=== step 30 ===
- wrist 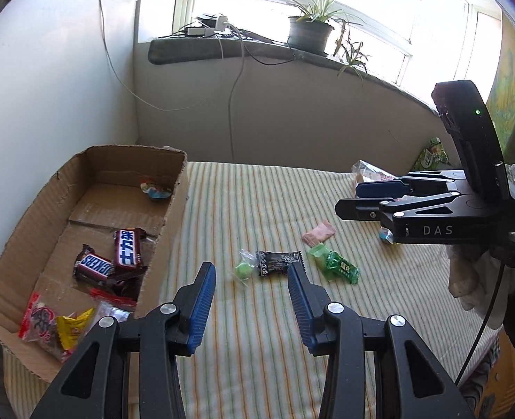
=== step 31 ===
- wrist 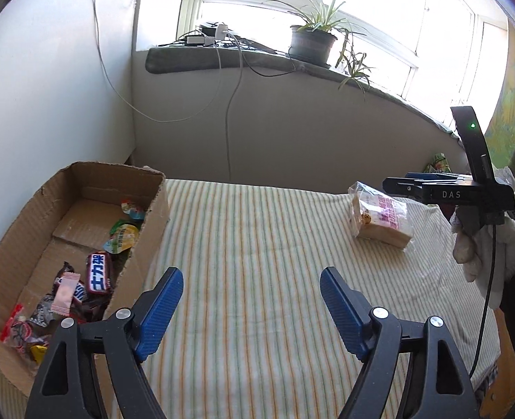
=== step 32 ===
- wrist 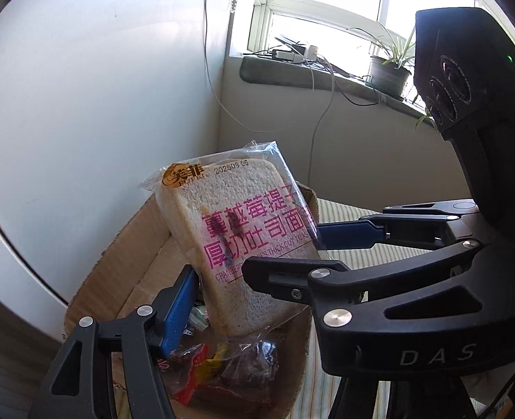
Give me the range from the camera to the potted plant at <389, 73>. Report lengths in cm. 46.7
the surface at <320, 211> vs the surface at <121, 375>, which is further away surface at <320, 211>
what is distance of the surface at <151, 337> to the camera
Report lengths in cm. 5.9
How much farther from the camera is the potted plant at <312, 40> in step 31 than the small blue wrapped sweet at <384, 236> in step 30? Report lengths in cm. 19.2
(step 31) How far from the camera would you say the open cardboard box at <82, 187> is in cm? 23.0
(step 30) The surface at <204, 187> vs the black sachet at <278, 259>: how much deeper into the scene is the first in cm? 7.1
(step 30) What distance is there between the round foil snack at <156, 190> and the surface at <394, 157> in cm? 93.9
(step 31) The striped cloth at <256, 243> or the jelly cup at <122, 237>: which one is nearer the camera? jelly cup
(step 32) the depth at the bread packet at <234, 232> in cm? 11.6
